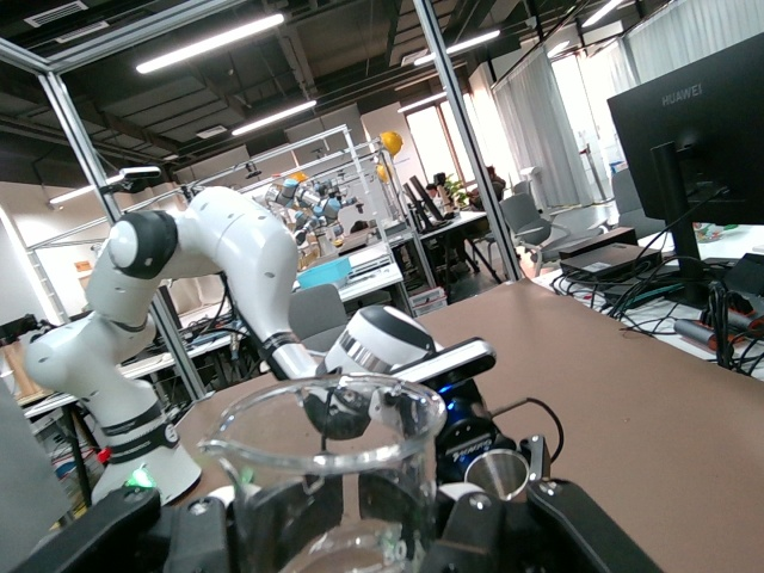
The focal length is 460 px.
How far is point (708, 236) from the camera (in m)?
1.286
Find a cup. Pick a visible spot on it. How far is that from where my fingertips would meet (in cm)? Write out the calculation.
Where the fingertips would meet: pixel (354, 456), depth ≈ 16.4 cm
Cup: pixel (327, 458), depth ≈ 10.3 cm
Ahead = object depth - fingertip depth = 10.3 - 16.4 = -6.1 cm
Right of the fingertips ≈ -0.2 cm
Down from the fingertips ≈ -2.2 cm
Total distance = √(ahead² + right² + down²) = √((-6.1)² + (-0.2)² + (-2.2)²) = 6.5 cm
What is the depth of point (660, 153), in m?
0.900
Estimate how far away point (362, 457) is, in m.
0.104
